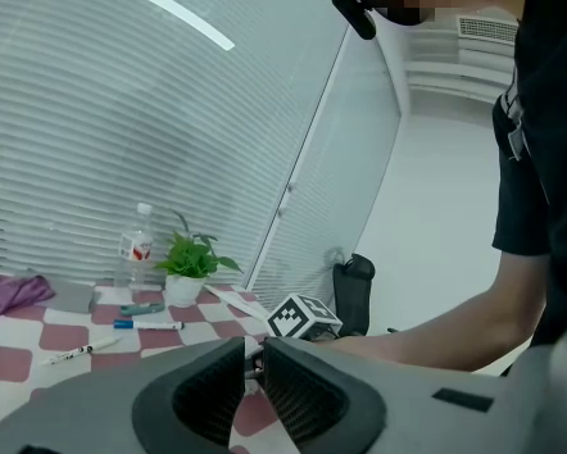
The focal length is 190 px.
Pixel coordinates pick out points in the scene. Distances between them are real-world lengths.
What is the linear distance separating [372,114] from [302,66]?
0.75m

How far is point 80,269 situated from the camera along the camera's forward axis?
1.055ft

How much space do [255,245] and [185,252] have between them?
0.37 metres

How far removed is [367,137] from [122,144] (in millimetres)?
1324

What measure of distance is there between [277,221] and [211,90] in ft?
1.68

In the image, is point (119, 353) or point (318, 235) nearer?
point (119, 353)

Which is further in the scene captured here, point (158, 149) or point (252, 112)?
point (252, 112)

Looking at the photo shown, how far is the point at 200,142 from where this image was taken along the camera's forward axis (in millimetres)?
490

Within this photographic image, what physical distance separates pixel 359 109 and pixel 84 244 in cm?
138.5

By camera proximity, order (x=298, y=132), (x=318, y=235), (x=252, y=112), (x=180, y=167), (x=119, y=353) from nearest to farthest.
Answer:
(x=119, y=353)
(x=180, y=167)
(x=252, y=112)
(x=298, y=132)
(x=318, y=235)

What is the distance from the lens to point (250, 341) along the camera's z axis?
0.42 meters

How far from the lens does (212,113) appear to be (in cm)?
48.6

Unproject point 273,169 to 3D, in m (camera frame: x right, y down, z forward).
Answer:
(-0.034, -0.217, 0.721)

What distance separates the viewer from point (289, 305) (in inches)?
10.56

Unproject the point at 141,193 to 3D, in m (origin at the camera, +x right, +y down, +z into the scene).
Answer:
(-0.355, -0.093, 0.411)

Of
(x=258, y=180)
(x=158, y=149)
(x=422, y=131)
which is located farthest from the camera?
(x=422, y=131)

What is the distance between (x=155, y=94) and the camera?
362 mm

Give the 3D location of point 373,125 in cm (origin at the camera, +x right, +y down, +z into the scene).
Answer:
(63.2, -70.3, 123.2)

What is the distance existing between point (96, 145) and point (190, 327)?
47.4 centimetres

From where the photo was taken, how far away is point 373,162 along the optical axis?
1.39 meters

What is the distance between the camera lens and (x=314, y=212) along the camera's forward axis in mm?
1007

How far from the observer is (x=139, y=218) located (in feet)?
1.15

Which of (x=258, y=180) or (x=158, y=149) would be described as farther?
(x=258, y=180)
